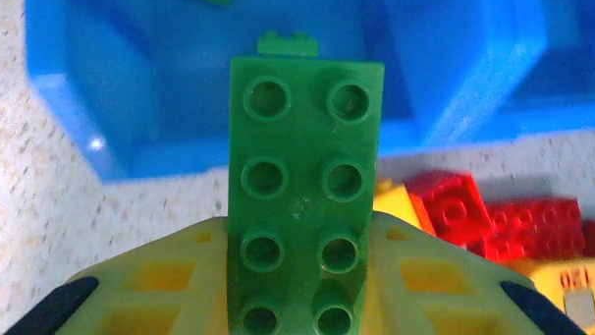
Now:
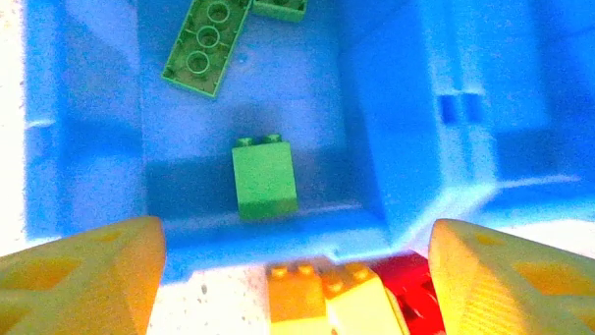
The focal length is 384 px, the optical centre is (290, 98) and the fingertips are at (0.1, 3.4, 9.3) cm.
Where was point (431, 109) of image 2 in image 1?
out of view
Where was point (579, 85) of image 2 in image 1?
out of view
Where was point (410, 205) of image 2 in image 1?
[445, 85]
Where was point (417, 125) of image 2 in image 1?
out of view
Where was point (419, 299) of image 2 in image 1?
[447, 206]
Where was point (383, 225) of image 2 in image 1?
[412, 121]
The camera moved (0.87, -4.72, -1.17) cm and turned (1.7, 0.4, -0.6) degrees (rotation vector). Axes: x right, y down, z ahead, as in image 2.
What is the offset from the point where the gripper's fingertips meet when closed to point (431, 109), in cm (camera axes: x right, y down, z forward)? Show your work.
In image 1: out of view, so can't triangulate
Estimated depth ≈ 14.5 cm
Right of the camera = (x - centre x) * depth / focal length = (431 - 290) * 14.5 / 384 = 5.3 cm
Down from the camera = (y - centre y) * depth / focal length = (109 - 98) * 14.5 / 384 = 0.4 cm
Offset = (right, down, depth) - fingertips = (5.3, 0.4, 14.5) - (0.1, 3.4, 9.3) = (5.2, -3.0, 5.2) cm
Would closing now pinch that exact spot? no
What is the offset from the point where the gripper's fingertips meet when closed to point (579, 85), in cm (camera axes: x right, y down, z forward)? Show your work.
In image 1: out of view, so can't triangulate
Estimated depth ≈ 24.7 cm
Right of the camera ≈ 18.9 cm
Down from the camera ≈ -0.8 cm
Offset = (right, down, depth) - fingertips = (18.9, -0.8, 24.7) - (0.1, 3.4, 9.3) = (18.8, -4.2, 15.4) cm
Would closing now pinch that exact spot? no
